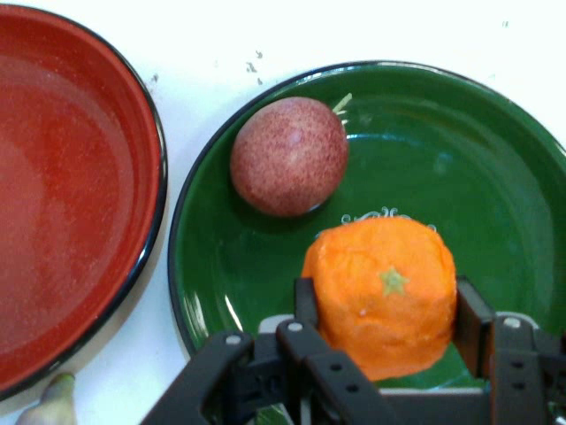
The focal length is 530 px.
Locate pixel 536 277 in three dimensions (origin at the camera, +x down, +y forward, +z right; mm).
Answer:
(36, 294, 137)

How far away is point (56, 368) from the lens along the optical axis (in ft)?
0.868

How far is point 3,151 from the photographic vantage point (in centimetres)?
33.8

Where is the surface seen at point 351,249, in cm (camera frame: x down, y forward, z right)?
(1.2, 17.5, 2.2)

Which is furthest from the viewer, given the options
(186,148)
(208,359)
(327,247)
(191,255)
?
(186,148)

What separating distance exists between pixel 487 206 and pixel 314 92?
11.9 cm

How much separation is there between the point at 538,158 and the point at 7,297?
0.307 metres

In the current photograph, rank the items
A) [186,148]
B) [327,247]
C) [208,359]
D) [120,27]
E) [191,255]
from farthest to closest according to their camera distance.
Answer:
[120,27] > [186,148] > [191,255] > [327,247] > [208,359]

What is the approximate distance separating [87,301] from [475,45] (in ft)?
0.930

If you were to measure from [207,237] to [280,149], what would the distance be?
2.73 inches

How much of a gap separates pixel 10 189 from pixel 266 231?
6.29 inches

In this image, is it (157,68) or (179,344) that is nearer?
(179,344)

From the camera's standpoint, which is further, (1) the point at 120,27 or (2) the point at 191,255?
(1) the point at 120,27

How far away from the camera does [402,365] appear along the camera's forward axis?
164mm

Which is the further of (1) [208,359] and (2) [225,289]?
(2) [225,289]

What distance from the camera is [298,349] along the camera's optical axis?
0.122 meters

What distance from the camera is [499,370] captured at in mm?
108

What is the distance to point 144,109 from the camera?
30.3 cm

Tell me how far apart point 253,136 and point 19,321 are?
168 millimetres

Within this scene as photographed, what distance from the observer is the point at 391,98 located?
319mm

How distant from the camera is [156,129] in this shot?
0.984 feet

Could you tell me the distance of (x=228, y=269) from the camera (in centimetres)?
30.2

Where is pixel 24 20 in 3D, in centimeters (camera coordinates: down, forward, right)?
(-11.7, 33.1, -15.9)
